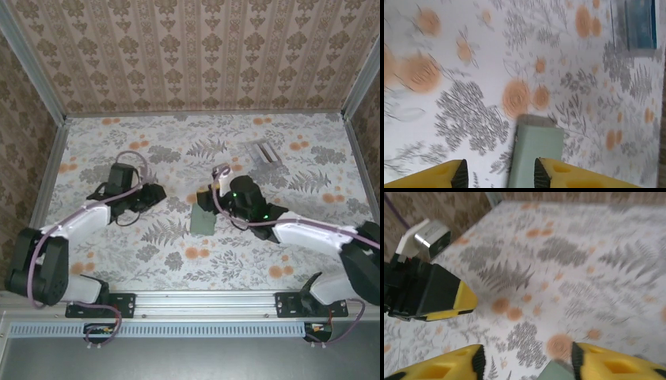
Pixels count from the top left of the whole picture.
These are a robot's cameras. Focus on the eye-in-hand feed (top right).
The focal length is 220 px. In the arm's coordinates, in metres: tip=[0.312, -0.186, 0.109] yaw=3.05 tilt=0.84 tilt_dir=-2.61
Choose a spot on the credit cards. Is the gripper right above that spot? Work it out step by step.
Credit cards: at (642, 21)
Spot straight below the gripper: (414, 134)
Offset right in the image ≈ 0.371 m
Offset up in the image ≈ 0.141 m
Image right, in the arm's axes = (cos(yaw), sin(yaw)) = (cos(3.05), sin(3.05)) = (-0.996, 0.091)
Image up, in the arm's axes = (-sin(yaw), cos(yaw)) = (-0.091, -0.996)
Move = offset right × image right + offset up × image up = 0.371 × (-0.996, 0.091) + 0.141 × (-0.091, -0.996) = (-0.382, -0.107) m
Target = tip + move = (0.312, -0.186) + (-0.382, -0.107) = (-0.070, -0.293) m
Distance to move = √((-0.382)² + (-0.107)²) = 0.397 m
Lined up (within 0.02 m)? 0.397 ≥ 0.02, so no
